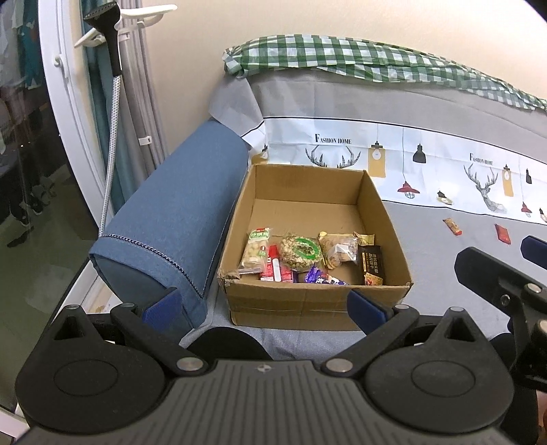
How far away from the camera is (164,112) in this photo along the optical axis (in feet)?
3.361

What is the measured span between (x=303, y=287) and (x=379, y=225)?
243mm

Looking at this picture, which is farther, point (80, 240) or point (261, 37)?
point (80, 240)

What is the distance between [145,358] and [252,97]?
0.816m

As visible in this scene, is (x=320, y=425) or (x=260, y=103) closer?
(x=320, y=425)

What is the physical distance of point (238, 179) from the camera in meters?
0.629

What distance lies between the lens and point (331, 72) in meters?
0.688

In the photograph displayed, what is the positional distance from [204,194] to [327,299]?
30.4cm

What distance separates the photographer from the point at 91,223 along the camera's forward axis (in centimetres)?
105.5

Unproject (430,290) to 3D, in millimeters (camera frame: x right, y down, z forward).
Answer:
(350, 132, 446)

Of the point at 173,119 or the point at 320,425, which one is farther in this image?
the point at 173,119

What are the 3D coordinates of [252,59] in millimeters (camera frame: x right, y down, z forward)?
(-41, -531, 671)

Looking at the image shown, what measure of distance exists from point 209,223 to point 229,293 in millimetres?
158

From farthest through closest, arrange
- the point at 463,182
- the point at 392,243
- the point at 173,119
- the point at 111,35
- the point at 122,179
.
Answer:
the point at 173,119 → the point at 122,179 → the point at 463,182 → the point at 111,35 → the point at 392,243

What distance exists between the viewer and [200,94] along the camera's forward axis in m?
0.949

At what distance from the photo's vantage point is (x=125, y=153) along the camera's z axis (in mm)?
826

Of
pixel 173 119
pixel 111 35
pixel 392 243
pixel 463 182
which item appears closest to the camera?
pixel 392 243

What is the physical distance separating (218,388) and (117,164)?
998mm

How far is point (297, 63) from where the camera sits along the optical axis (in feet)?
2.220

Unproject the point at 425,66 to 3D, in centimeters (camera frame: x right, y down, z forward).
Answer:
(55.4, -56.2, 61.7)

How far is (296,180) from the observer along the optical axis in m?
0.612

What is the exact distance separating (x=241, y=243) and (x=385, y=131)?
0.630m

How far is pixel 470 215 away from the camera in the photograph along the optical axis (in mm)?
627
